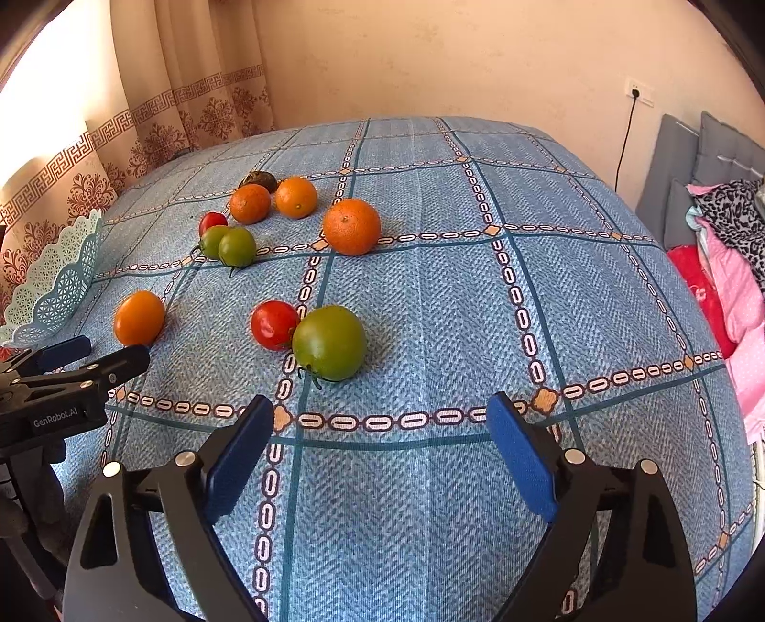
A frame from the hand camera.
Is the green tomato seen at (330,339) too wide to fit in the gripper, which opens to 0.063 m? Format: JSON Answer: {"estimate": false}
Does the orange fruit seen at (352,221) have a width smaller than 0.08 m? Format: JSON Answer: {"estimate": true}
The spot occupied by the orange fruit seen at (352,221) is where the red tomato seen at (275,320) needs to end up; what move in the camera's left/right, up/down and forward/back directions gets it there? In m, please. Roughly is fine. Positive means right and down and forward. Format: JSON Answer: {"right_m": 0.04, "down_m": -0.06, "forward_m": 0.04}
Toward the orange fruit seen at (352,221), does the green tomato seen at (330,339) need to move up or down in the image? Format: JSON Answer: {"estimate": "up"}
